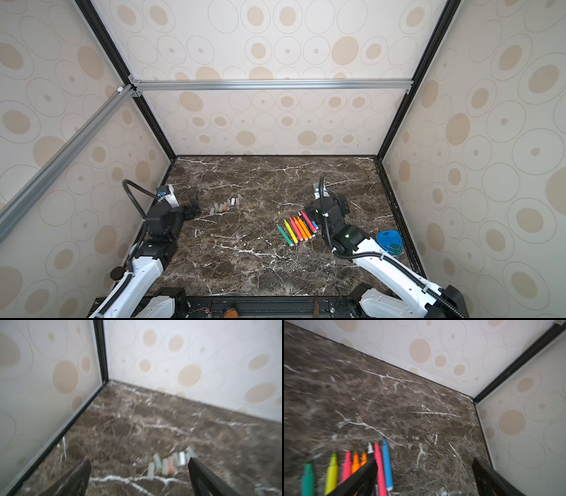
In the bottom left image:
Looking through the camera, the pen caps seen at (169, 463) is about 28 cm away.
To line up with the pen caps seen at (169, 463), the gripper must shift right.
